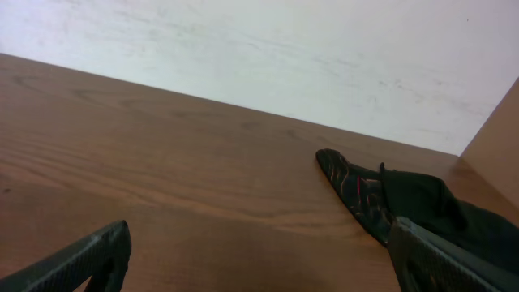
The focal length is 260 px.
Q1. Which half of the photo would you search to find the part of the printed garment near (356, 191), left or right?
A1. Right.

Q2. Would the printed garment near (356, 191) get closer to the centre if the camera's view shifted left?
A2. No.

